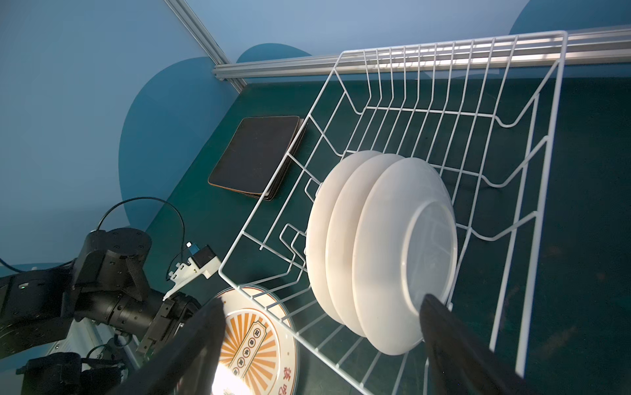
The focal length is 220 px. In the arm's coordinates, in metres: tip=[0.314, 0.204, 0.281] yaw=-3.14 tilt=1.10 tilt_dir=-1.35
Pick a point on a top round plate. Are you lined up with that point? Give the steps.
Top round plate: pixel (257, 368)
Spot straight below the gripper: (372, 324)
Offset right in the picture: about -0.208 m
Offset up in the picture: about -0.044 m
Picture right, in the arm's axes = (cos(yaw), sin(yaw)) = (cos(-3.14), sin(-3.14)) = (-1.000, -0.002)
Picture up, in the arm's axes = (-sin(yaw), cos(yaw)) = (0.002, -1.000)
Move = offset right * picture right + offset up * picture up = -0.208 * (-1.000, -0.002) + (-0.044) * (0.002, -1.000) = (0.208, 0.044) m
Goal = tip + move = (0.314, 0.204) + (0.208, 0.044) = (0.522, 0.248) m
Distance to move = sqrt(0.208^2 + 0.044^2) = 0.213 m
Lined up (within 0.02 m)? 0.213 >= 0.02, so no
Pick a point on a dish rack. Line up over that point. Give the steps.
Dish rack: pixel (439, 126)
Spot straight below the gripper: (372, 324)
Offset right in the picture: about 0.141 m
Offset up in the picture: about 0.289 m
Picture right, in the arm's axes = (cos(yaw), sin(yaw)) = (cos(-3.14), sin(-3.14)) = (-1.000, -0.002)
Picture up, in the arm's axes = (-sin(yaw), cos(yaw)) = (0.002, -1.000)
Move = offset right * picture right + offset up * picture up = 0.141 * (-1.000, -0.002) + 0.289 * (0.002, -1.000) = (-0.140, -0.289) m
Goal = tip + move = (0.314, 0.204) + (-0.140, -0.289) = (0.174, -0.085) m
Distance to move = sqrt((-0.140)^2 + (-0.289)^2) = 0.321 m
Lined up to begin with (within 0.02 m)? 0.321 >= 0.02, so no
